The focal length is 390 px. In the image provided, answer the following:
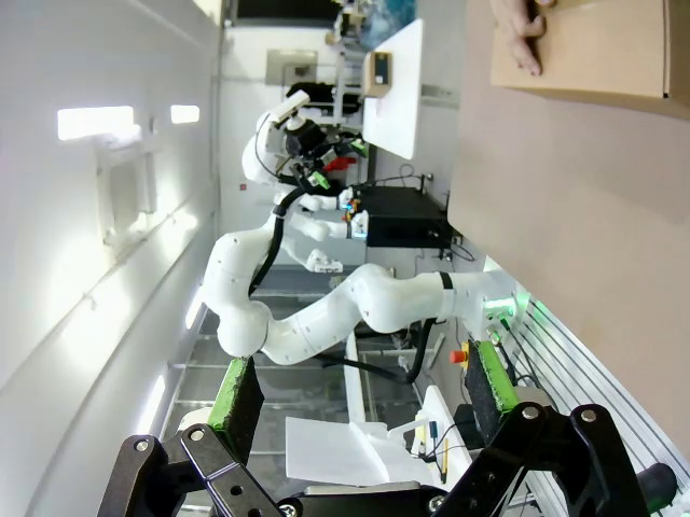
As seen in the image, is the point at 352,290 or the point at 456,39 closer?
the point at 352,290

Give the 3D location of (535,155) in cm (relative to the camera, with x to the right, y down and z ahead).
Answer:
(32.9, -18.6, 60.9)

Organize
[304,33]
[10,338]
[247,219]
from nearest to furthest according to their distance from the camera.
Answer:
[10,338] → [304,33] → [247,219]

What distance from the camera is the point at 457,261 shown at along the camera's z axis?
2.755m

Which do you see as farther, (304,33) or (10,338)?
(304,33)

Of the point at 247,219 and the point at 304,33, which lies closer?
the point at 304,33

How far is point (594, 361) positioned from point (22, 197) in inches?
82.81

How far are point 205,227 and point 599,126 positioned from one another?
4.343m

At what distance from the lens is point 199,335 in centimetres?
398.5

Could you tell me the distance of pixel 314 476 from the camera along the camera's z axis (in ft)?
2.947

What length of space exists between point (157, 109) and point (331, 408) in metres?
2.841

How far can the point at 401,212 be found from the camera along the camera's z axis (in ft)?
8.650

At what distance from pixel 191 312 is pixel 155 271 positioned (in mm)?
966

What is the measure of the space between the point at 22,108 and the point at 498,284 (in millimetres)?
1985

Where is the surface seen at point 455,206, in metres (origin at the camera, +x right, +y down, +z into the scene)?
(0.282, -0.145, 0.968)

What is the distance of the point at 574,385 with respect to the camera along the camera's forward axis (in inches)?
26.11

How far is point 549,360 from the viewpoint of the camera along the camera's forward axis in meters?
0.749

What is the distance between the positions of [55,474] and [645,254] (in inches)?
94.52

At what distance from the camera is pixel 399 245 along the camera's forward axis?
2633 mm

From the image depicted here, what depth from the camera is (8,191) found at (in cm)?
123.2

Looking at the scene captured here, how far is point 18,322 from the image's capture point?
132.8 cm

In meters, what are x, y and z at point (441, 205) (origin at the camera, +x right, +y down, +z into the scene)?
(0.750, -0.450, 2.962)

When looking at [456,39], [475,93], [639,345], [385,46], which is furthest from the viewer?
[456,39]
